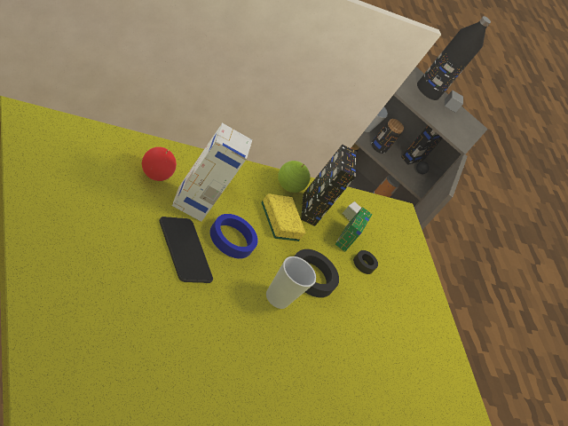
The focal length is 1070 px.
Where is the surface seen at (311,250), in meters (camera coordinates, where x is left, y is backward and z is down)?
(-0.059, -2.319, 0.082)

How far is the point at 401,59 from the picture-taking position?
9.161ft

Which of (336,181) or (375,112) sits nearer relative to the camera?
(336,181)

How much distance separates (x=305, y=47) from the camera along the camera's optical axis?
8.856 ft

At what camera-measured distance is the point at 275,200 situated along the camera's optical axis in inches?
92.88

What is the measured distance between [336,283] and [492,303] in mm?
1950

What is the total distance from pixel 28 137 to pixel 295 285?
607mm

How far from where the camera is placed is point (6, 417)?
1.707 m

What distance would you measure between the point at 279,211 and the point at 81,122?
46.5 centimetres

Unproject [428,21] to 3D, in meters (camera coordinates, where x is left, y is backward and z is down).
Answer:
(-0.734, -5.448, -0.974)

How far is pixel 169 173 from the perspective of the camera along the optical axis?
2.214 meters

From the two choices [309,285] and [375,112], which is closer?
[309,285]

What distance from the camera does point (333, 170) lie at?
235.4 centimetres

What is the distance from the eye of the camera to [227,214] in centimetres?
225.5

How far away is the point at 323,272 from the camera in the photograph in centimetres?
232.7

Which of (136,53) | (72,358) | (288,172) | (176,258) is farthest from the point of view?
(136,53)

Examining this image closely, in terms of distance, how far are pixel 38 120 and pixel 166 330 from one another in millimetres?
533
